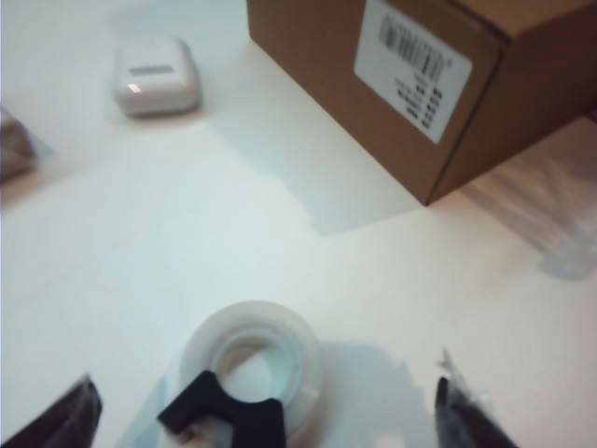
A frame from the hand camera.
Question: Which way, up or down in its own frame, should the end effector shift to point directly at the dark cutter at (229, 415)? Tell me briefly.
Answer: It's down.

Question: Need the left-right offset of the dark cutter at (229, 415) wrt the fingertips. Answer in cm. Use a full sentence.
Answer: Centering the tool tip on the dark cutter at (229, 415) calls for a sideways translation of 1.4 centimeters to the left.

